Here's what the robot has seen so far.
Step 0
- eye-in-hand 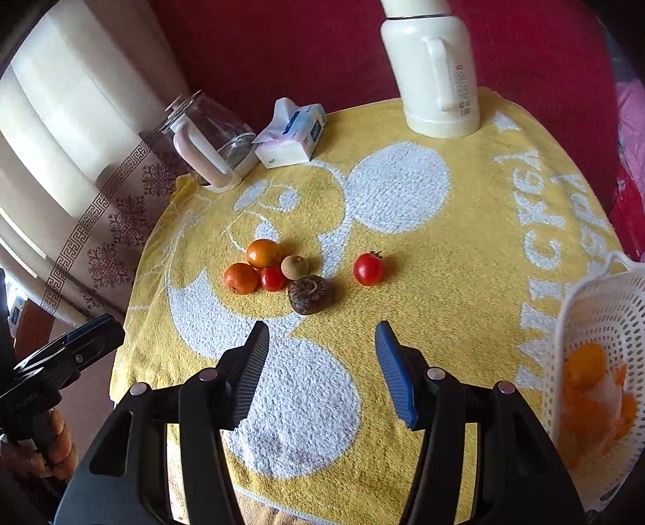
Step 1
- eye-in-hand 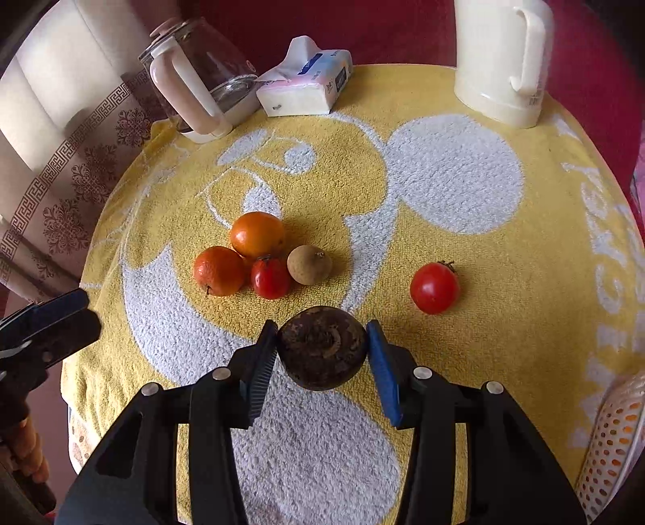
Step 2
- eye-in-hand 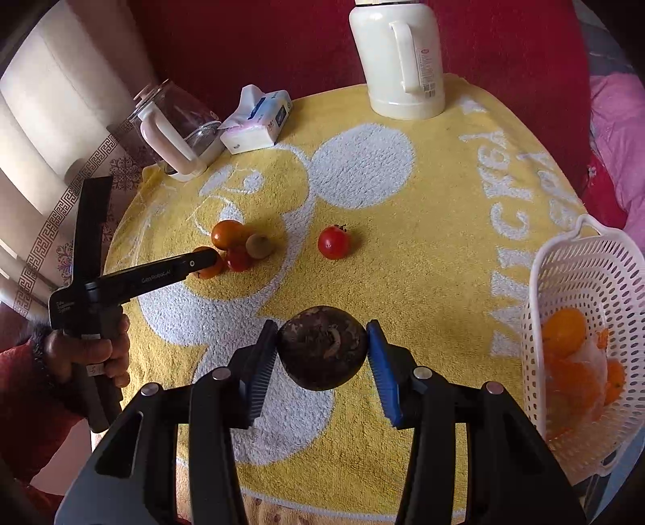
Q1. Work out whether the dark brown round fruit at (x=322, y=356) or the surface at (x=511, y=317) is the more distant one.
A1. The surface at (x=511, y=317).

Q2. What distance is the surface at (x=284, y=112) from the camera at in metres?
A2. 0.383 m.

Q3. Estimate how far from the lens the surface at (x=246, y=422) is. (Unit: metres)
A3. 0.065 m.

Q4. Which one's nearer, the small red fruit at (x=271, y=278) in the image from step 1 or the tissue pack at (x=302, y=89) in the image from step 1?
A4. The small red fruit.

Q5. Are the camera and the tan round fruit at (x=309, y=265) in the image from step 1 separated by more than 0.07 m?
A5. Yes.

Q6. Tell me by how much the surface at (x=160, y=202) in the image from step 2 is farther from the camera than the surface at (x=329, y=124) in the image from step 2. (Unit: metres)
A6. 0.063 m.

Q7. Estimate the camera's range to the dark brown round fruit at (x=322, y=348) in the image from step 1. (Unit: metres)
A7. 0.106 m.

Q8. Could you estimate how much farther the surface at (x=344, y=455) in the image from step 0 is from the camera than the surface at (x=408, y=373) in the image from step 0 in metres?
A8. 0.081 m.

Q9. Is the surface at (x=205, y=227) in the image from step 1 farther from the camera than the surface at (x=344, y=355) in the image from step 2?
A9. Yes.

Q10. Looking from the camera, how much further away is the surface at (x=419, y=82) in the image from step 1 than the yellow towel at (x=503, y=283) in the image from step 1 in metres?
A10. 0.118 m.

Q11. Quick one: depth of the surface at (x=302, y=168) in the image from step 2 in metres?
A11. 0.309 m.

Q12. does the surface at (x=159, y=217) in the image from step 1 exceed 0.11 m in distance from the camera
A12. Yes.

